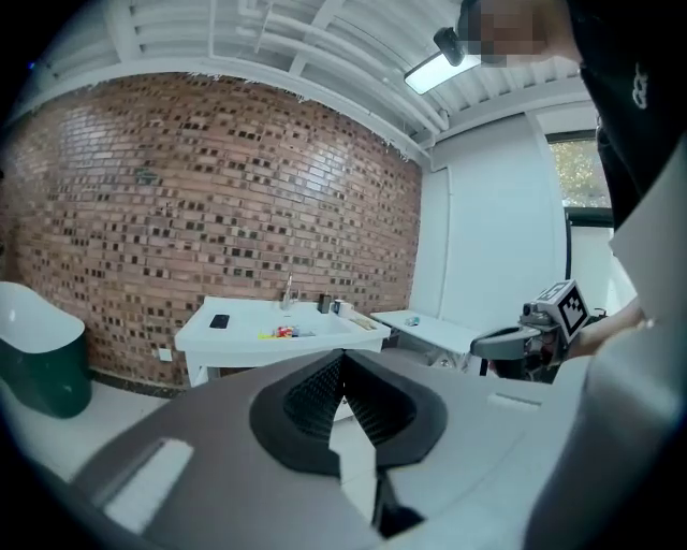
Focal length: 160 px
**Tell me the distance between the spot at pixel x=374, y=264 and the spot at pixel x=351, y=183. (in m) Round it.**
0.7 metres

**Distance between the spot at pixel x=264, y=285 and the spot at pixel x=465, y=172 please
(in m) Round it.**
2.1 metres

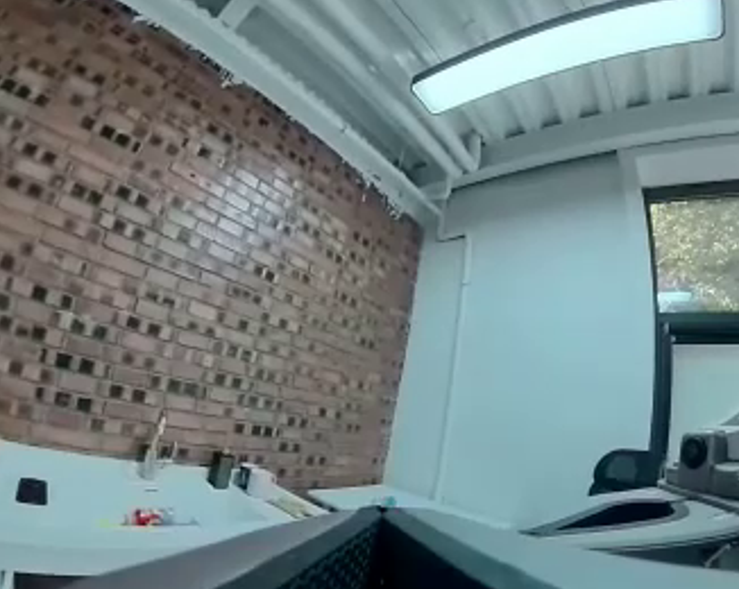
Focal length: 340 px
**Tell me the distance between the spot at pixel x=193, y=374 and the spot at pixel x=289, y=515. (in m) Round it.**
0.6 metres

**Distance between the spot at pixel x=302, y=365 and the spot at pixel x=329, y=345 please
(in m) Round it.**
0.2 metres

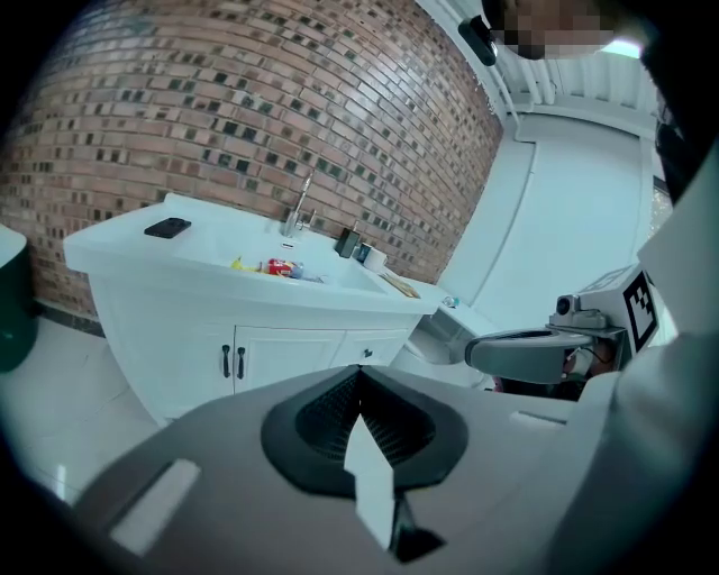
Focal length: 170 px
**Tell me the distance between the spot at pixel x=339, y=263 and the spot at pixel x=342, y=155. (in m) Round it.**
0.5 metres

**Distance between the spot at pixel x=330, y=257 and the spot at pixel x=493, y=200 please
(in m) Round it.**
1.5 metres

